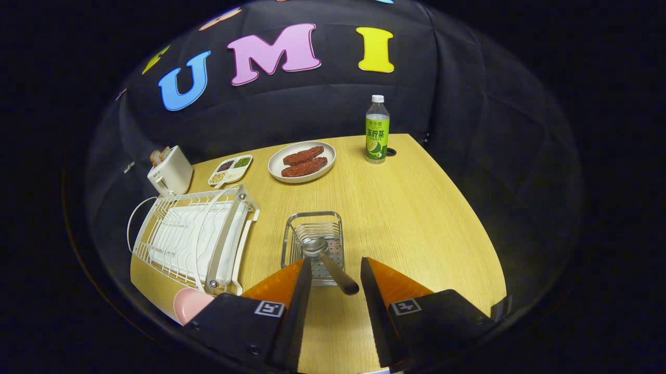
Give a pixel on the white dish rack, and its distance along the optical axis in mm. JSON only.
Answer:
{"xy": [195, 236], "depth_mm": 295}

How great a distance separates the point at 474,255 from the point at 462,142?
662 mm

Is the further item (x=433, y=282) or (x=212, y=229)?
(x=212, y=229)

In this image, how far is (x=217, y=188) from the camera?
439 millimetres

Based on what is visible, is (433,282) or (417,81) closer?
(433,282)

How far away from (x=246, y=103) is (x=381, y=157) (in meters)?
0.571

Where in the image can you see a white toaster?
(170, 170)

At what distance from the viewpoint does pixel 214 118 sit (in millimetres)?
514

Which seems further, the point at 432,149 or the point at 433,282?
the point at 432,149

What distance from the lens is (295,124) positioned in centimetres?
63.2

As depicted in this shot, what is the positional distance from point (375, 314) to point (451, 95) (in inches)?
36.53

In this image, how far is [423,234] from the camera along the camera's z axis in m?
0.277

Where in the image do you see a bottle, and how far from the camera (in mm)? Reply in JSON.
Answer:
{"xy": [377, 130], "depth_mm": 383}

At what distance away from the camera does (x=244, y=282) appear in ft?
0.737

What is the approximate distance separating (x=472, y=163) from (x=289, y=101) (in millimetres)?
858

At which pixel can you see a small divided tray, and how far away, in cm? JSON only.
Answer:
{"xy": [230, 170], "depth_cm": 48.0}

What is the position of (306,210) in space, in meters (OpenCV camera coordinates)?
(-0.065, 0.040, 0.347)

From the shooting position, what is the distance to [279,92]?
518 millimetres

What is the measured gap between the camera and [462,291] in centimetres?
17.5

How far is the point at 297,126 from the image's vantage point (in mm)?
639

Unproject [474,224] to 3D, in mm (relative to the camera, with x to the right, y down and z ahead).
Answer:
(291, 75, 272)

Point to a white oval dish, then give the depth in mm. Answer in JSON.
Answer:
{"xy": [301, 162], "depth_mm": 470}

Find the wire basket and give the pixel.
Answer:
(313, 229)
